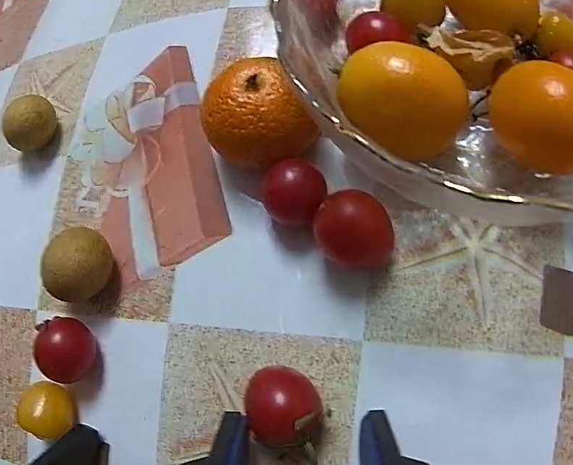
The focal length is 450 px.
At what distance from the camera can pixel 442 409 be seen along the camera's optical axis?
0.383 feet

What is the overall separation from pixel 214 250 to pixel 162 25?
0.114m

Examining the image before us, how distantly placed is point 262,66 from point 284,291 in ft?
0.228

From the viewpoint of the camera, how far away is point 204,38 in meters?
0.176

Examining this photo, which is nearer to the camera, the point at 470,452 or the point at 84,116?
the point at 470,452

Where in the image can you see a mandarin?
(256, 113)

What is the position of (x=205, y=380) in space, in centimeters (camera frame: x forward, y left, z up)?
(13.5, 2.6, -4.6)

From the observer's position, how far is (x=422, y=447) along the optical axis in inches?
4.51

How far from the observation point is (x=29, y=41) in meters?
0.216

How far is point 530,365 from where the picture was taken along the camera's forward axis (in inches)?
4.50

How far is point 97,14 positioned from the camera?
8.01 inches

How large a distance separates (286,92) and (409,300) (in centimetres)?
7.1

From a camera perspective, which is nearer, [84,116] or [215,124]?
[215,124]

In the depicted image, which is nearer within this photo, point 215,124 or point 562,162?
point 562,162

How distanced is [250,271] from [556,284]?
97 mm

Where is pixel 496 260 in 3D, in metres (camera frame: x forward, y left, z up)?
(0.126, -0.064, -0.007)

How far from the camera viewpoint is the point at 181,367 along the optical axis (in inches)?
5.45

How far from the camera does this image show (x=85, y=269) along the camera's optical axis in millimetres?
137

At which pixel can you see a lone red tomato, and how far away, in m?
(282,404), 0.110 m
